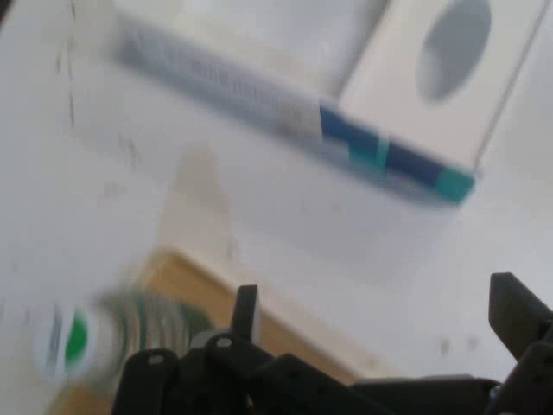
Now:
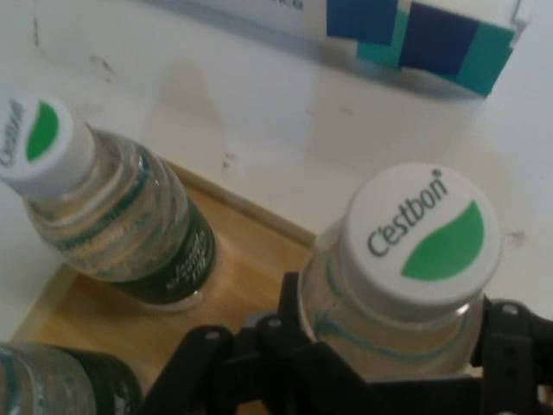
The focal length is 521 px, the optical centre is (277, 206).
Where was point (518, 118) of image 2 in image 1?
[485, 229]
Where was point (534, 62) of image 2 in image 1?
[508, 177]
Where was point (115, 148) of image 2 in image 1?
[127, 318]
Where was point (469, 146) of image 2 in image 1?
[439, 252]
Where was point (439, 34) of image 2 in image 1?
[416, 164]
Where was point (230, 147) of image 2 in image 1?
[232, 234]
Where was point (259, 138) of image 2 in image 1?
[258, 228]
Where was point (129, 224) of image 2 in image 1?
hidden
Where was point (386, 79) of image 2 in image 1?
[373, 182]
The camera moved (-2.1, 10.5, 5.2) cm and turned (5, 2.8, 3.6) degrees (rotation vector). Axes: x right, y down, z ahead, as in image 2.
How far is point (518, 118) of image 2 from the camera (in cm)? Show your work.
In image 1: (485, 229)
Lens distortion: small
Without the rotation = (485, 229) rotated by (-5, -2.8, -3.6) degrees = (460, 262)
Disparity in y = 262 - 118 = 144 px
Pixels from centre = 262 - 206 = 56 px
Depth = (focal length * move down - pixels from centre * move ahead) / disparity = (521 * 10.5 - 56 * 5.2) / 144 = (5470.5 - 291.2) / 144 = 5179.3 / 144 = 36.0 cm
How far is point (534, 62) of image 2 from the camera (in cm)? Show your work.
In image 1: (508, 177)
Lens distortion: small
Without the rotation = (508, 177) rotated by (-5, -2.8, -3.6) degrees = (477, 209)
Disparity in y = 209 - 62 = 147 px
Pixels from centre = 209 - 206 = 3 px
Depth = (focal length * move down - pixels from centre * move ahead) / disparity = (521 * 10.5 - 3 * 5.2) / 147 = (5470.5 - 15.6) / 147 = 5454.9 / 147 = 37.1 cm
